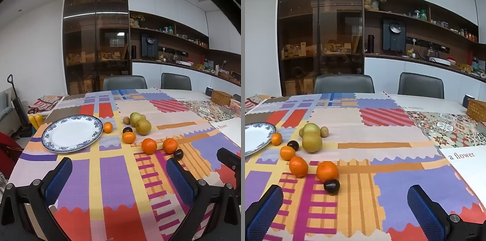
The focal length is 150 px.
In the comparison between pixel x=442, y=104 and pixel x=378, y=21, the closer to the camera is pixel x=442, y=104.
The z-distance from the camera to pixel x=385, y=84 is 1.4 m.
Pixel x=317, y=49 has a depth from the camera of 1.3 m.
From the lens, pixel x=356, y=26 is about 1.3 m away.
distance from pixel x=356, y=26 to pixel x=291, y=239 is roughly 1.6 m
